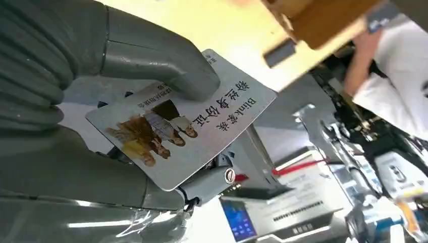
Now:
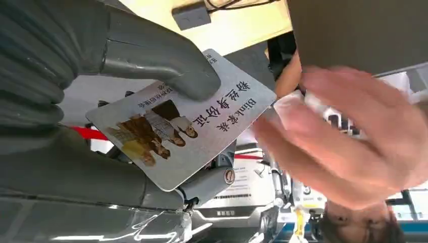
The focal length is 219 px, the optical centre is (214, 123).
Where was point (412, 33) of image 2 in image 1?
out of view
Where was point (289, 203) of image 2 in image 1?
[382, 197]
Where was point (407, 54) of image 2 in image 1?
out of view
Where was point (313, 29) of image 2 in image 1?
out of view
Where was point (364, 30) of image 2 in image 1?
out of view
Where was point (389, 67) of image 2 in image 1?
out of view
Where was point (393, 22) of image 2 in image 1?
out of view
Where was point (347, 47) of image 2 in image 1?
out of view
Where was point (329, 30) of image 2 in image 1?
out of view
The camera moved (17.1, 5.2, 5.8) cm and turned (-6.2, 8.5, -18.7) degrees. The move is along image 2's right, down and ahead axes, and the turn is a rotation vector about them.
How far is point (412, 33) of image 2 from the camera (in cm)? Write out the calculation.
Same point in image 1: out of view, so can't triangulate
Depth by eye ≈ 21.0 cm
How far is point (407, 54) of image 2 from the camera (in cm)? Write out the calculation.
Same point in image 1: out of view, so can't triangulate
Depth by eye ≈ 20.5 cm
